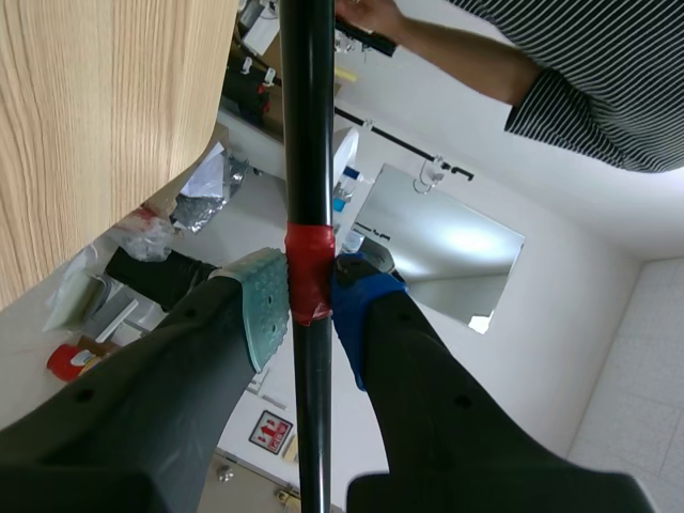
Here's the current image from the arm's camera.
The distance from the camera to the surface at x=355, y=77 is 206.5 cm.
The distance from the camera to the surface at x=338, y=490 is 218.9 cm.
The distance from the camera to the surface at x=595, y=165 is 180.7 cm.
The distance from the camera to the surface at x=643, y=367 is 204.0 cm.
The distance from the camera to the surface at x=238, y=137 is 204.1 cm.
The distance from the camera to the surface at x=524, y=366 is 228.9 cm.
